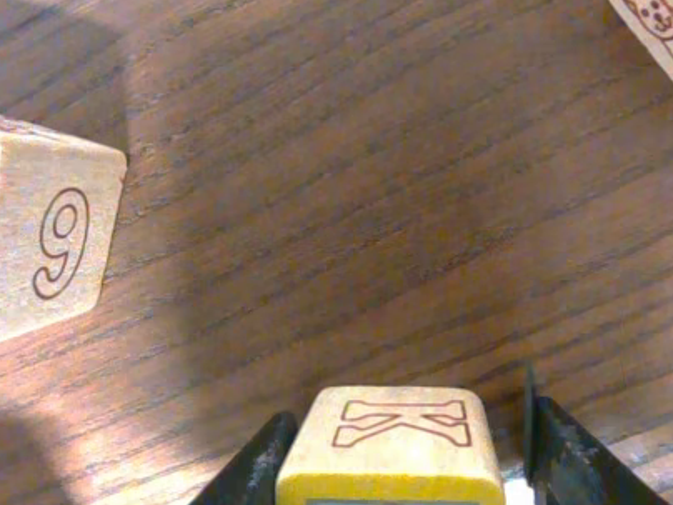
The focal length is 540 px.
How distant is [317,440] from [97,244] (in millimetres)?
51

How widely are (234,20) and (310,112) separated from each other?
0.02m

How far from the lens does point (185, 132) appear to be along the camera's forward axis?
9.9 centimetres

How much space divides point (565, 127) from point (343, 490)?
6.7cm

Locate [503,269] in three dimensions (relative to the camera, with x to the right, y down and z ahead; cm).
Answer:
(2.9, 0.3, 9.2)

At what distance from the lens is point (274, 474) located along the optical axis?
0.08m

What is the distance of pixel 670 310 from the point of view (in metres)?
0.09

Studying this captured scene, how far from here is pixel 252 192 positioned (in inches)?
3.85

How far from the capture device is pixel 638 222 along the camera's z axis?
0.288 ft

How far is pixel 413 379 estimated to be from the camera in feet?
0.32

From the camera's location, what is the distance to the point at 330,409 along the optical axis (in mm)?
90

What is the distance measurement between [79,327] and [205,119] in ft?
0.15

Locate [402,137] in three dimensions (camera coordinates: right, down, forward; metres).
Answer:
(0.012, -0.020, 0.093)

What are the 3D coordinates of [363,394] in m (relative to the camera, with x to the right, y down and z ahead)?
(0.005, 0.025, 0.095)

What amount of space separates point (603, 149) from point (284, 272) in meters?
0.06

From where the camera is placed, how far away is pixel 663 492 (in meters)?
0.09

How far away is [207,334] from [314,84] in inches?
1.91

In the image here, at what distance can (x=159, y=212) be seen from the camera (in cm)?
10.1
